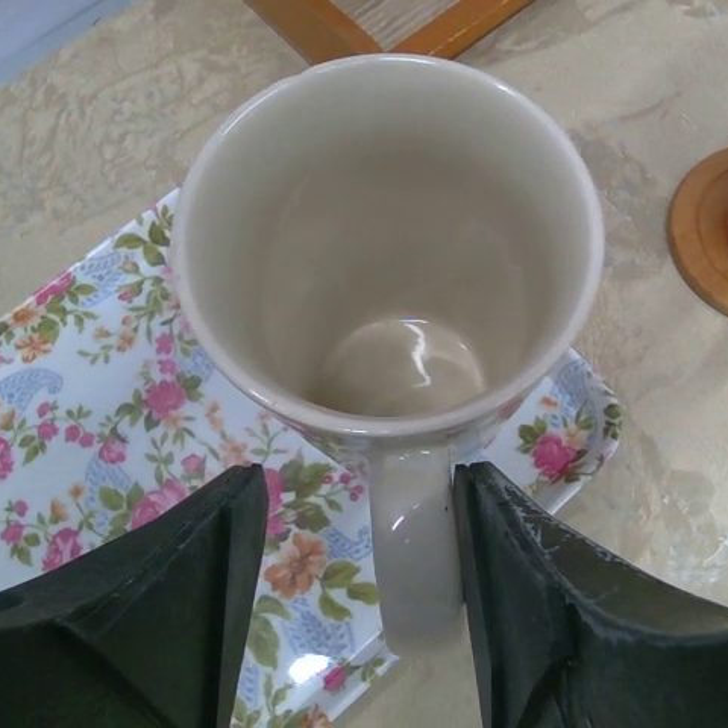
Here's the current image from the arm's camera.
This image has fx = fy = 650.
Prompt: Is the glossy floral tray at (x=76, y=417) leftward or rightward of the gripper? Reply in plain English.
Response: Aligning the TCP with the glossy floral tray at (x=76, y=417) requires a shift to the left.

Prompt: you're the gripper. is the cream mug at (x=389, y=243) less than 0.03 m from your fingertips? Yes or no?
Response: No.

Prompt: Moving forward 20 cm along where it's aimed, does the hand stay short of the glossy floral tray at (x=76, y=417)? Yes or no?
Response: No.

